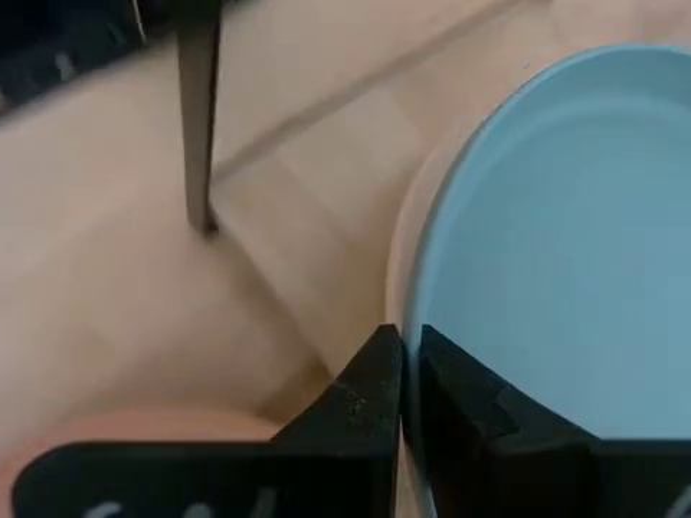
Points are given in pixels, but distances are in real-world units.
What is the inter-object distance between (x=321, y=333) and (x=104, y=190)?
100mm

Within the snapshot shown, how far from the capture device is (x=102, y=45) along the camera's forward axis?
0.19 m

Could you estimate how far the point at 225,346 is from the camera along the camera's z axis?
0.608ft

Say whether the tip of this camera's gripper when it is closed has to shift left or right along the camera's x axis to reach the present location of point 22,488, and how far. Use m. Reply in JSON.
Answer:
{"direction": "left", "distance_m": 0.040}

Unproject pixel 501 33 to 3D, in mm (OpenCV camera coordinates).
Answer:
(69, -100, 203)

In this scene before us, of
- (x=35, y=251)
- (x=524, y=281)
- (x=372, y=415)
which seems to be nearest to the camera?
(x=372, y=415)

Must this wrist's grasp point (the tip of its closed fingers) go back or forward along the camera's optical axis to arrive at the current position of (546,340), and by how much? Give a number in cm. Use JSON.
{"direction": "forward", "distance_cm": 2.1}

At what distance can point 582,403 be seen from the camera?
0.430ft

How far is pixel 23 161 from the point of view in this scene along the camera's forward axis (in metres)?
0.17

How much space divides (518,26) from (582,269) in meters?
0.13

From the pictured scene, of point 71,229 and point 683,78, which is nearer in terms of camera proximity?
point 683,78

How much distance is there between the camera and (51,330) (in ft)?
0.55

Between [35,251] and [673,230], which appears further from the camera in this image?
[35,251]

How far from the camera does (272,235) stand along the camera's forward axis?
0.16m

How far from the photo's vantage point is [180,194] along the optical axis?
0.19 meters

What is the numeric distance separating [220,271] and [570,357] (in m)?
0.13

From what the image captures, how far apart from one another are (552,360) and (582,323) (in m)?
0.02

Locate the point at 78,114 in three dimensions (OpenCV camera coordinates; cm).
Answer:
(-10.2, -5.5, 18.2)

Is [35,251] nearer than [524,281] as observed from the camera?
No

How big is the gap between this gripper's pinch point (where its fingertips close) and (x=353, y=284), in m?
0.06

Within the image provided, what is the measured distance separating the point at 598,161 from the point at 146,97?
0.557ft

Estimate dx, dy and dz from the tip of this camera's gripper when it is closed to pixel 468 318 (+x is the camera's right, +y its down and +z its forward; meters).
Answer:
(0.017, -0.003, 0.012)

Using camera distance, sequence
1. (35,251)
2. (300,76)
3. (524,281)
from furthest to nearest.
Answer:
(300,76), (35,251), (524,281)

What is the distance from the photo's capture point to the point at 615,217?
140mm

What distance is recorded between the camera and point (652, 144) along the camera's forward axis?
14.4 centimetres

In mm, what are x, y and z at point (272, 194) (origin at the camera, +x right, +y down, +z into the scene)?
(-25, -22, 161)
